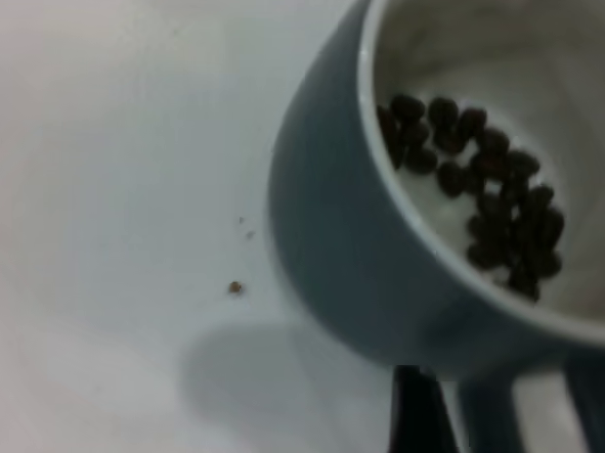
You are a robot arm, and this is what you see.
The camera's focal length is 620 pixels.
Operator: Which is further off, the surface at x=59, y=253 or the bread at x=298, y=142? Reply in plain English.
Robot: The camera can't see the bread from here.
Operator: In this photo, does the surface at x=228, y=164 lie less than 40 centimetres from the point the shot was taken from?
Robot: yes
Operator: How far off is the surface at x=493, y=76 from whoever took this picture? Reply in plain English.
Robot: In this image, the depth of the surface at x=493, y=76 is roughly 19.5 centimetres.
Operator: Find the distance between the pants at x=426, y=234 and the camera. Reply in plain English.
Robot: This photo doesn't show any pants.
